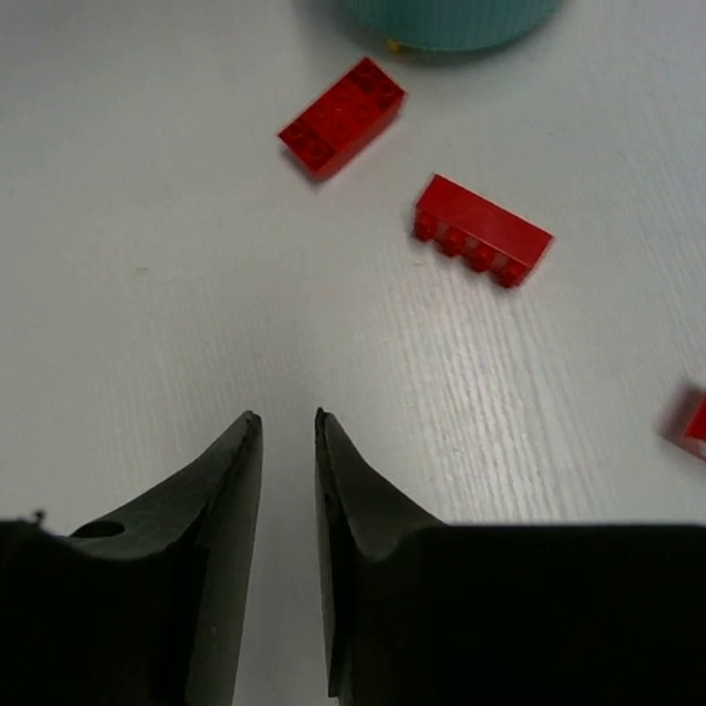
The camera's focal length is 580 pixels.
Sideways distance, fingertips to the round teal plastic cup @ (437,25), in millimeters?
64 millimeters right
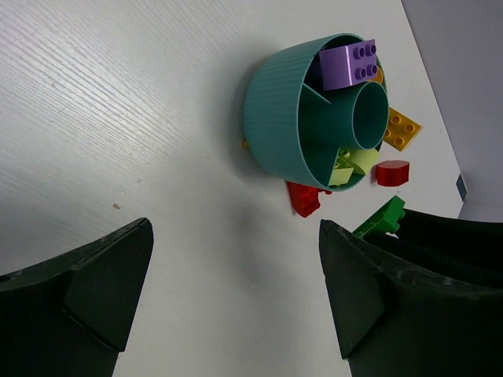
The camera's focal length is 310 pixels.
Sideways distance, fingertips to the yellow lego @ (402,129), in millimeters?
166 millimeters right
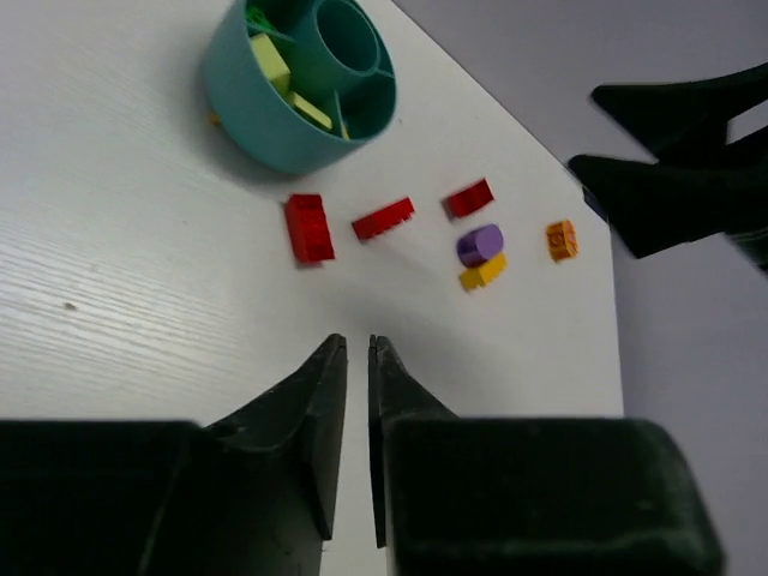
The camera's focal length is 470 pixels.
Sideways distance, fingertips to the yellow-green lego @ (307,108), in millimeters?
48 millimeters left
